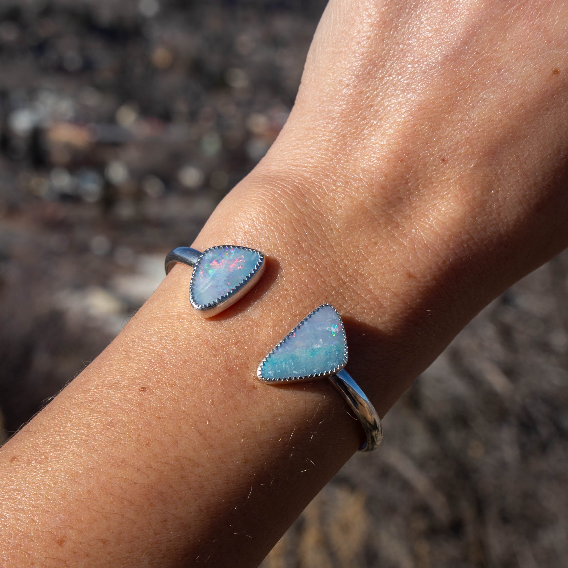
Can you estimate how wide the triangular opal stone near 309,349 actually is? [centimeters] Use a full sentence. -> The triangular opal stone near 309,349 has a width of 1.2 cm.
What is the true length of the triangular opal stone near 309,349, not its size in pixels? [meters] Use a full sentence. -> Measured end to end, the triangular opal stone near 309,349 is approximately 0.021 m.
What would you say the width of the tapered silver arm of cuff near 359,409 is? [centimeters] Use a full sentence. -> From the image, the width of the tapered silver arm of cuff near 359,409 is estimated at 0.4 cm.
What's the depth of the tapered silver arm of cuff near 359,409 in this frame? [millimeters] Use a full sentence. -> From where the picture was taken, the tapered silver arm of cuff near 359,409 is about 167 mm away.
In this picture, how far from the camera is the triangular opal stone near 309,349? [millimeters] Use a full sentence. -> In camera coordinates, the triangular opal stone near 309,349 has a depth of 167 mm.
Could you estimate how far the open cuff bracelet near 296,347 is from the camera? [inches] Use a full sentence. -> The camera is separated from the open cuff bracelet near 296,347 by 6.6 in.
